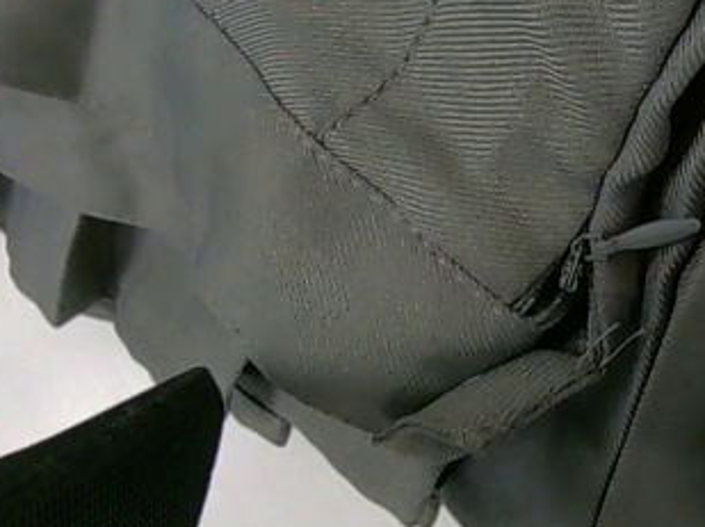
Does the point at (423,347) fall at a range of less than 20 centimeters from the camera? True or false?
true
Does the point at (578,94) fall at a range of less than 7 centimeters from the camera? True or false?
false
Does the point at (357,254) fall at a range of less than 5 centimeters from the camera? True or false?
false
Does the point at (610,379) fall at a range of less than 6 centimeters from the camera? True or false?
false
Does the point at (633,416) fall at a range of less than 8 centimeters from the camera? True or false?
false
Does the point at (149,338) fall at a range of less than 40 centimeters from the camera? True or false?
true
